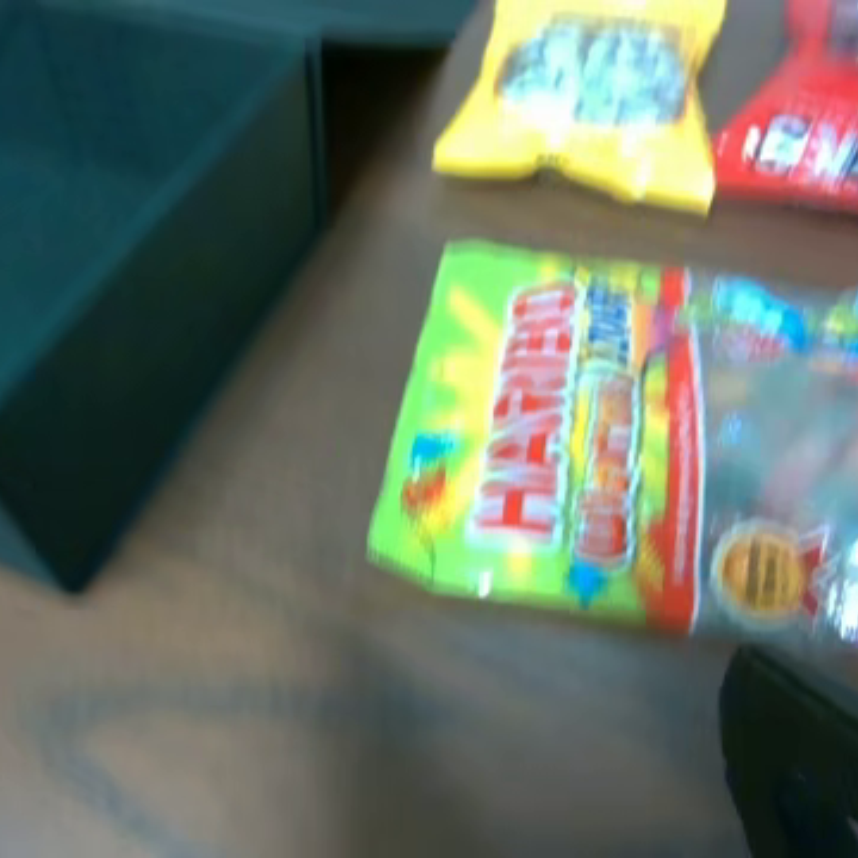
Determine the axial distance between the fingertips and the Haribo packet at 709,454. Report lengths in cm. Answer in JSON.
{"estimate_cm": 13}

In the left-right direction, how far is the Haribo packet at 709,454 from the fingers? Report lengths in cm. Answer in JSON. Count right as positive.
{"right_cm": 11}

